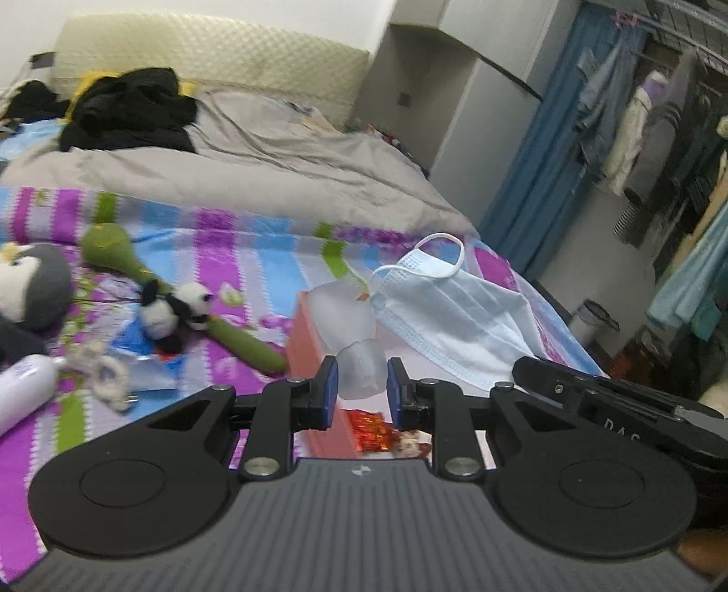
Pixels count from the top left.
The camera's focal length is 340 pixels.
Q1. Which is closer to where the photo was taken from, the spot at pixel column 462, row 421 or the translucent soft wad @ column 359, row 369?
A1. The nearer to the camera, of the spot at pixel column 462, row 421 and the translucent soft wad @ column 359, row 369, is the spot at pixel column 462, row 421.

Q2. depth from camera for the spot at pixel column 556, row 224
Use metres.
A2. From where the picture was taken, the spot at pixel column 556, row 224 is about 2.021 metres away.

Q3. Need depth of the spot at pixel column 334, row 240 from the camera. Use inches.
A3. The spot at pixel column 334, row 240 has a depth from the camera of 29.1 inches.

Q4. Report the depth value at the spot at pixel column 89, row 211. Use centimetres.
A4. Seen from the camera, the spot at pixel column 89, row 211 lies at a depth of 47.6 centimetres.

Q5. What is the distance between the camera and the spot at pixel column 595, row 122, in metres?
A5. Along the camera's viewing axis, the spot at pixel column 595, row 122 is 1.069 metres out.

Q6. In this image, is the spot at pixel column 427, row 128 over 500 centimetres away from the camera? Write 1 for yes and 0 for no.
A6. 0

